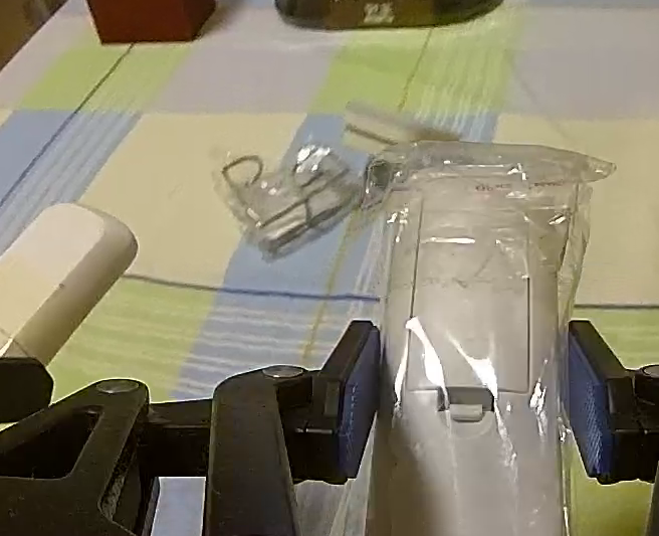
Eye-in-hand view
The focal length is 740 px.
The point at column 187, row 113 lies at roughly 58.8 centimeters from the camera.
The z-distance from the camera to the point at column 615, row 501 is 29.7 centimeters.
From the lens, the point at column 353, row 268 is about 44.1 centimeters away.
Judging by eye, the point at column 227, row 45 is 65.3 centimeters from the camera.
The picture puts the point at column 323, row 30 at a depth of 64.1 centimeters.
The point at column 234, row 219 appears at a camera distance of 49.1 centimeters.
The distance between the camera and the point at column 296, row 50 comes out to 62.3 centimeters.
